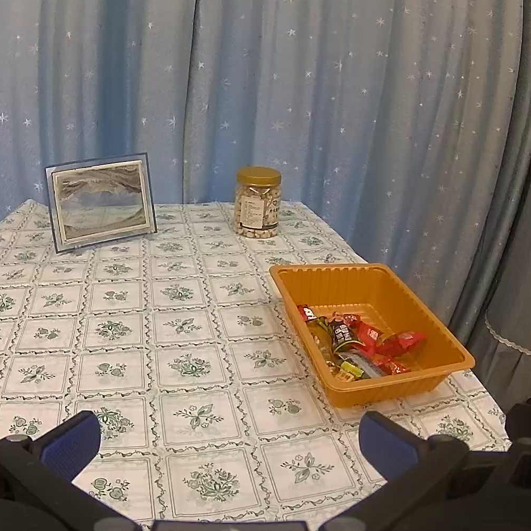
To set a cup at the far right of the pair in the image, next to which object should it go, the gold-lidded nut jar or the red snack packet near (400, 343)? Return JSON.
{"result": "the red snack packet"}
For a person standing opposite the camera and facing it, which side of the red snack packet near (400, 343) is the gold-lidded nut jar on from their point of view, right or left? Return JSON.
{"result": "right"}
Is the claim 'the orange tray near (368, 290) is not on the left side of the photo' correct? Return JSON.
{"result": "yes"}
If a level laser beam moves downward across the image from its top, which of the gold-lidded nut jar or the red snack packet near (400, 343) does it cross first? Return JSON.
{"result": "the gold-lidded nut jar"}
